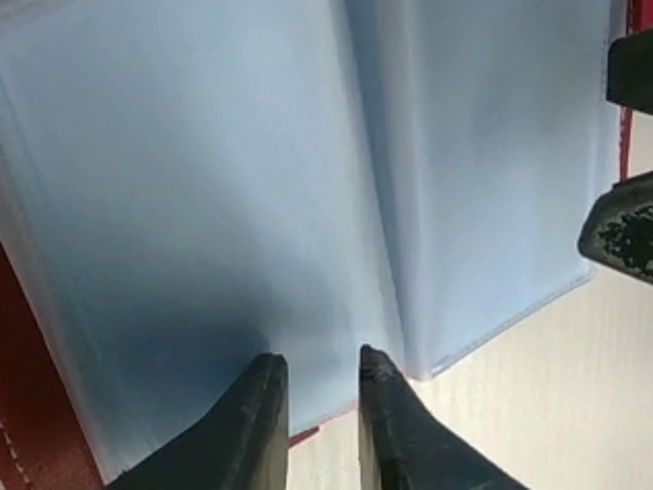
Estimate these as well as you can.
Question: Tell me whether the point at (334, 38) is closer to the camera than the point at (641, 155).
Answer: Yes

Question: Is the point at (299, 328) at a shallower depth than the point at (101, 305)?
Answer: No

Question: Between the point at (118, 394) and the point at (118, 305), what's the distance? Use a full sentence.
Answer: Measured in 3D, the distance from the point at (118, 394) to the point at (118, 305) is 1.5 cm.

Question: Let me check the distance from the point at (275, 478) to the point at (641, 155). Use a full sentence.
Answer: The direct distance between the point at (275, 478) and the point at (641, 155) works out to 14.4 cm.

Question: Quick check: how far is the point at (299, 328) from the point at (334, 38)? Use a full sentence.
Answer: The point at (334, 38) lies at a distance from the point at (299, 328) of about 5.1 cm.

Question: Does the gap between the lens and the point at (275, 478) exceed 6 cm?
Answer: Yes

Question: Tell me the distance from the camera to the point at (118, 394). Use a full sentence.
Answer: From the lens, the point at (118, 394) is about 12.6 cm away.

